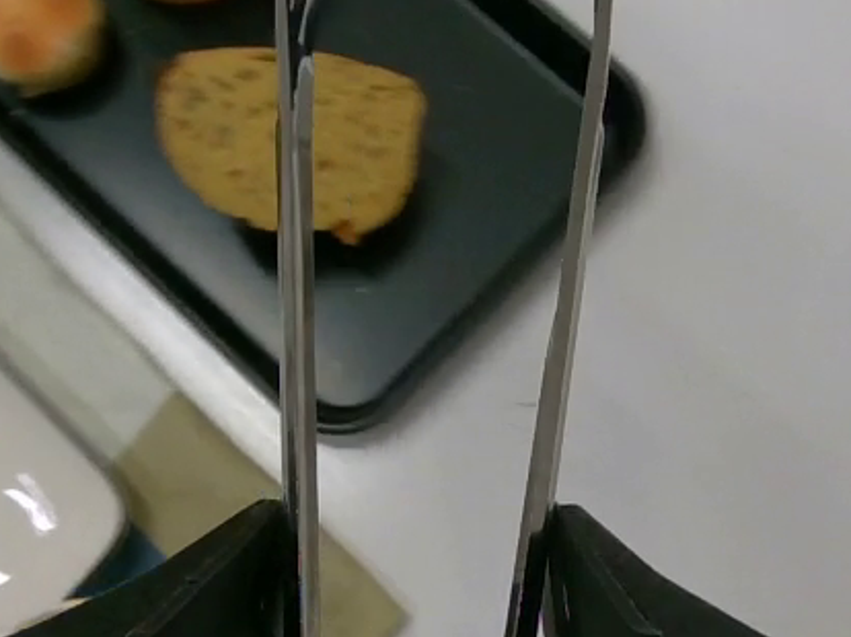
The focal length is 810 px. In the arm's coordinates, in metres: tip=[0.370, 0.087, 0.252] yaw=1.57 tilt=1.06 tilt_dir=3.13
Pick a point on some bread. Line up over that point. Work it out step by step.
Bread: at (29, 13)
Going straight down, the gripper lands at: (422, 553)
Gap right in the image ≈ -0.192 m
Gap up in the image ≈ 0.253 m
Image right, in the arm's axes = (cos(yaw), sin(yaw)) = (cos(1.57), sin(1.57)) = (0.001, 1.000)
Image up, in the arm's axes = (-sin(yaw), cos(yaw)) = (-1.000, 0.001)
Move = gap right · image right + gap up · image up = -0.192 · (0.001, 1.000) + 0.253 · (-1.000, 0.001) = (-0.253, -0.192) m
Goal = tip + move = (0.370, 0.087) + (-0.253, -0.192) = (0.117, -0.105) m
Distance to move = √((-0.253)² + (-0.192)²) = 0.318 m
Lined up already (within 0.02 m)? 0.318 ≥ 0.02, so no
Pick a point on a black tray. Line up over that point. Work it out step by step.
Black tray: at (422, 7)
Going straight down, the gripper lands at: (422, 553)
Gap right in the image ≈ -0.004 m
Gap up in the image ≈ 0.289 m
Image right, in the arm's axes = (cos(yaw), sin(yaw)) = (cos(1.57), sin(1.57)) = (0.001, 1.000)
Image up, in the arm's axes = (-sin(yaw), cos(yaw)) = (-1.000, 0.001)
Move = gap right · image right + gap up · image up = -0.004 · (0.001, 1.000) + 0.289 · (-1.000, 0.001) = (-0.289, -0.004) m
Goal = tip + move = (0.370, 0.087) + (-0.289, -0.004) = (0.081, 0.083) m
Distance to move = √((-0.289)² + (-0.004)²) = 0.289 m
Lined up already (within 0.02 m)? 0.289 ≥ 0.02, so no
